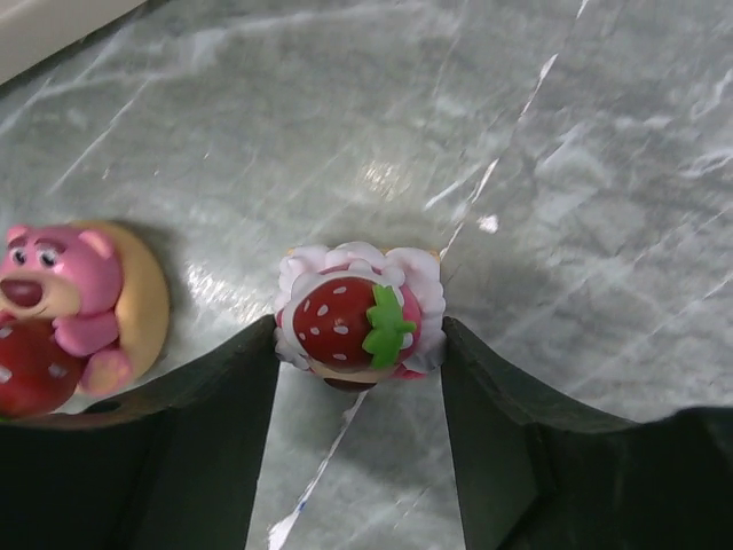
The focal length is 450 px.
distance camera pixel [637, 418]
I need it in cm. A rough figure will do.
16 cm.
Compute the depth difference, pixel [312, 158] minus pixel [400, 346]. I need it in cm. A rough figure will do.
5 cm.
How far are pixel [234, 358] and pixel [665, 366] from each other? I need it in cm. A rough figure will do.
14 cm.
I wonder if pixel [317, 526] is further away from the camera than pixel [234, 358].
Yep.
